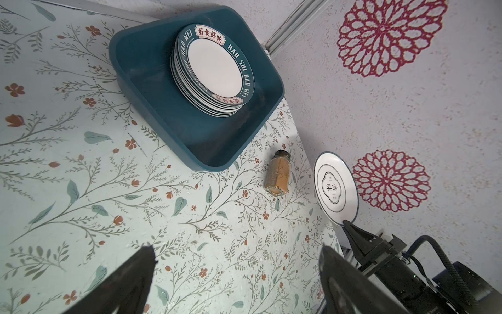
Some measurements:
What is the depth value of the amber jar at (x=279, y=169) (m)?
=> 0.429 m.
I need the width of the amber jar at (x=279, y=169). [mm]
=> 53 mm.
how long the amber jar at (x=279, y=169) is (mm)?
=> 113 mm.
